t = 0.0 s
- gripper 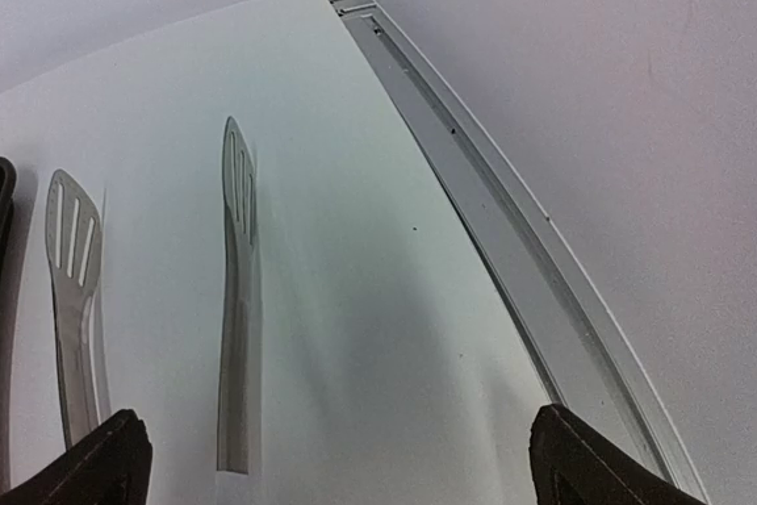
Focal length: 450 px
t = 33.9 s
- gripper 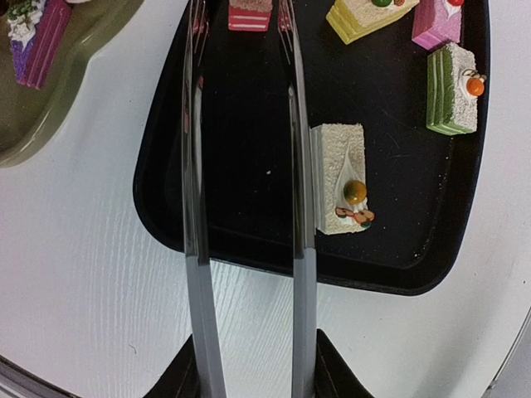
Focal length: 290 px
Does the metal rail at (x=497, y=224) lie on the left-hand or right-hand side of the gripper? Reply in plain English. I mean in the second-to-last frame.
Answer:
Right, as far as I can tell.
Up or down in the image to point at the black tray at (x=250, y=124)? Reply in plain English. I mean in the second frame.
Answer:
Shift up, then it points at the black tray at (x=250, y=124).
